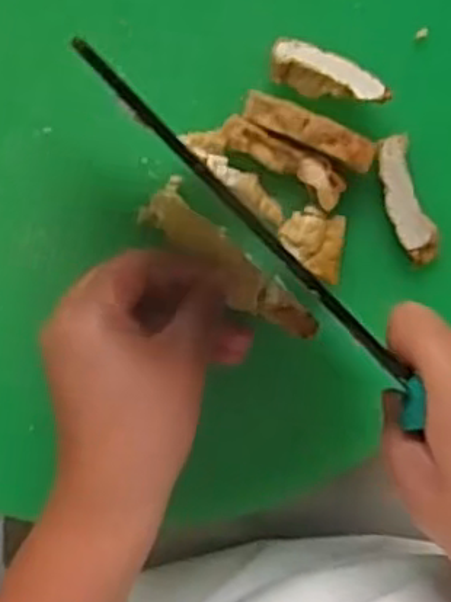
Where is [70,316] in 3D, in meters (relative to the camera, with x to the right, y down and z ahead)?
(-0.064, 0.006, 0.361)

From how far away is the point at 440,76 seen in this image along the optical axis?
15.54 inches

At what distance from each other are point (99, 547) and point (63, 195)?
0.515 feet

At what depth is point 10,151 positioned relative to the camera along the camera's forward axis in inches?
15.76

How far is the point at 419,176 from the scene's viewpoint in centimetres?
40.8

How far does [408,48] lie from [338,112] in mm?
42

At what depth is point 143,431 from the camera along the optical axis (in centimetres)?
35.1

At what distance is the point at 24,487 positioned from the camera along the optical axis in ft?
1.404

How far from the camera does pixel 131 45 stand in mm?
391

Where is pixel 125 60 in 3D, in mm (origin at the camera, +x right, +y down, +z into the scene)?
(-46, -111, 392)

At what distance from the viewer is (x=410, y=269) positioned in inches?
16.32

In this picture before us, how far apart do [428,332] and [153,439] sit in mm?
115

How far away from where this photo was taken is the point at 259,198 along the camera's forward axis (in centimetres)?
39.8

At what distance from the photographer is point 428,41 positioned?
0.389m

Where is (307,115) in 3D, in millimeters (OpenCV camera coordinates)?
(36, -82, 383)

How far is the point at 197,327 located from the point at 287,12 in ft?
0.487
